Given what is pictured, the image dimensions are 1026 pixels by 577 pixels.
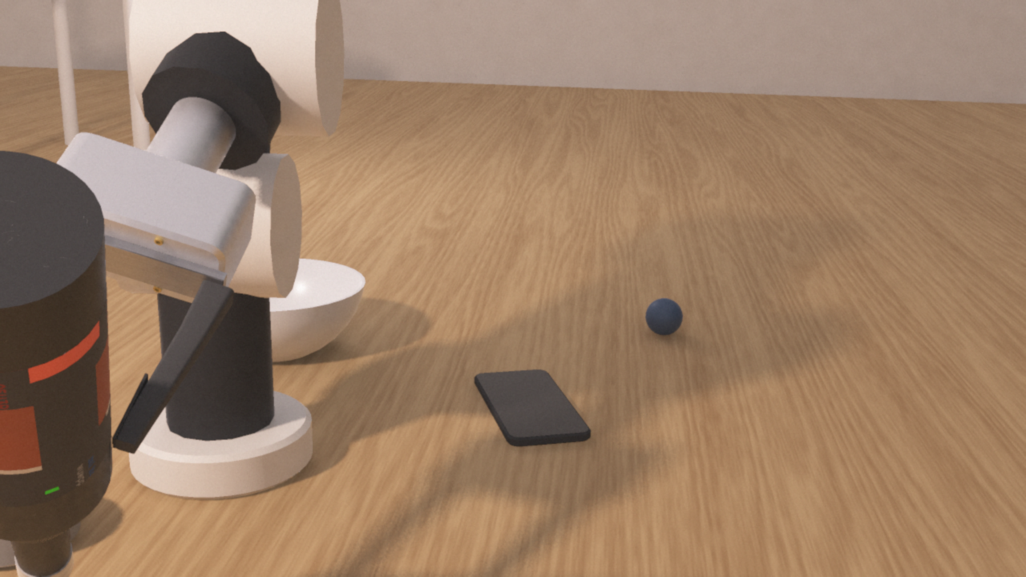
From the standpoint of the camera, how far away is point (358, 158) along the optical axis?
211.5 centimetres

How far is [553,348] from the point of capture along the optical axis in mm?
1101

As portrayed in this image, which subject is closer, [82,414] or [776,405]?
[82,414]

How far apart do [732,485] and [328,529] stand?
30.7 cm

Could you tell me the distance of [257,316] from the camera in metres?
0.787

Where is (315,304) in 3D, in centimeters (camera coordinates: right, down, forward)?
(-20.9, 1.7, 113.4)

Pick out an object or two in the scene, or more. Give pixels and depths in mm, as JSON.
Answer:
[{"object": "ball", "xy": [664, 316], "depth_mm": 1126}]

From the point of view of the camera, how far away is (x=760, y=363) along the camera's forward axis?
107.5 centimetres

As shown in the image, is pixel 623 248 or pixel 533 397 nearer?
pixel 533 397

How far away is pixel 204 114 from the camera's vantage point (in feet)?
2.076

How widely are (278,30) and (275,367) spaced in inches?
17.84

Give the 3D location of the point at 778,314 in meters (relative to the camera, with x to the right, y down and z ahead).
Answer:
(0.305, 0.030, 1.229)

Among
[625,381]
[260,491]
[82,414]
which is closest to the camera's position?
[82,414]

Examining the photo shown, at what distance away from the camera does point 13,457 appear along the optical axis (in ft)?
1.469

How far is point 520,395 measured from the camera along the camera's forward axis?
95.8 cm

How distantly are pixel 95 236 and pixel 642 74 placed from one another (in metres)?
3.124

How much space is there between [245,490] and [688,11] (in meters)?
2.843

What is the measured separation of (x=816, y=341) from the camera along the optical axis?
1.142 meters
